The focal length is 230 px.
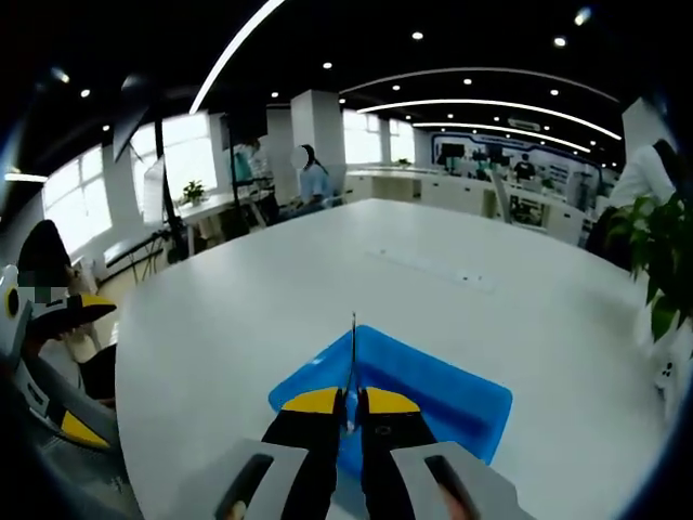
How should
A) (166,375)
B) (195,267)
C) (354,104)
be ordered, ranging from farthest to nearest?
(354,104)
(195,267)
(166,375)

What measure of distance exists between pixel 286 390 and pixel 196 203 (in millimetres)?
3053

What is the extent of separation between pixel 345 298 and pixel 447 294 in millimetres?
170

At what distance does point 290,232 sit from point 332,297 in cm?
40.7

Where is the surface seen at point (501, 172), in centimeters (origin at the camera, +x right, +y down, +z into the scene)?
(322.9, -219.5, 370.8)

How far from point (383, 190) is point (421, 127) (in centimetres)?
376.9

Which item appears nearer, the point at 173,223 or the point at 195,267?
the point at 195,267

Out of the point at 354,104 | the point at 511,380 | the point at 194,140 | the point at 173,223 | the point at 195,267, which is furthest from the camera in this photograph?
the point at 354,104

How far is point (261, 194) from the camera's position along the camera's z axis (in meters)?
2.061

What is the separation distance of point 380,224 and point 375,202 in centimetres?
39.6

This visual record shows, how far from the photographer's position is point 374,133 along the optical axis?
16.860ft

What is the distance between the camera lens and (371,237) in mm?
605

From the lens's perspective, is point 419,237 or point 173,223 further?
point 173,223

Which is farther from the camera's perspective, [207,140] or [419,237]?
[207,140]

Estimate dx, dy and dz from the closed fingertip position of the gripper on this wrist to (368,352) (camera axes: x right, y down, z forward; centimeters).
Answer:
(1.6, 1.7, 10.2)

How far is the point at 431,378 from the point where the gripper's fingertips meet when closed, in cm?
9.8

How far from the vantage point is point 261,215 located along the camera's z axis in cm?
215.3

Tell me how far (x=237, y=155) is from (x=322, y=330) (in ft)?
5.581

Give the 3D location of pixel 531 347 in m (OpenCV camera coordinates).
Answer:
(0.247, 0.097, 0.229)

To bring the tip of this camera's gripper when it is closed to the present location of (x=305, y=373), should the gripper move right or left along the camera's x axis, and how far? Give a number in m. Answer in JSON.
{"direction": "left", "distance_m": 0.042}

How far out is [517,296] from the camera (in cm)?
33.1

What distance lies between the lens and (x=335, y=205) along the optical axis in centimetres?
215.5

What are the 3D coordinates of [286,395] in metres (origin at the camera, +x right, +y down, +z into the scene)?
(-0.052, 0.098, 0.165)

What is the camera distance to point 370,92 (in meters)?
3.562

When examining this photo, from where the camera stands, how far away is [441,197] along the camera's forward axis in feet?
7.740

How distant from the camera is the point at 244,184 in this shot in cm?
152.0

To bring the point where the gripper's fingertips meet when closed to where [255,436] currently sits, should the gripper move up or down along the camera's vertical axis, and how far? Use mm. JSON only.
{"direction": "down", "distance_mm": 90}
